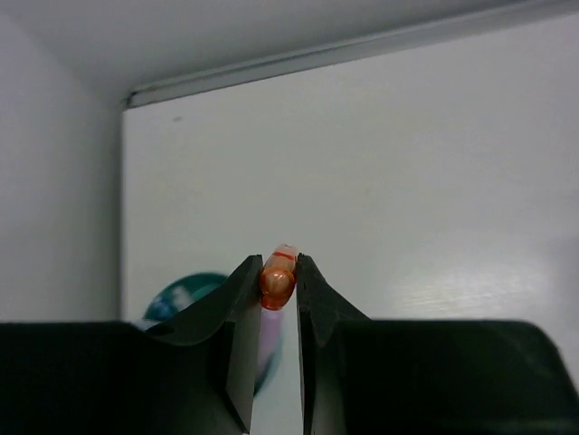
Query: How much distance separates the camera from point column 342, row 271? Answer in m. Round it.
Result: 0.46 m
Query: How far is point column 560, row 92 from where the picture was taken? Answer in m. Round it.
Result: 0.48 m
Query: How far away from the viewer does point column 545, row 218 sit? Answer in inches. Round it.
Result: 17 in
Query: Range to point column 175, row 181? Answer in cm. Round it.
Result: 53 cm
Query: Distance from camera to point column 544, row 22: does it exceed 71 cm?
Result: no
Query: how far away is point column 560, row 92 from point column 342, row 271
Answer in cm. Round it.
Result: 39 cm
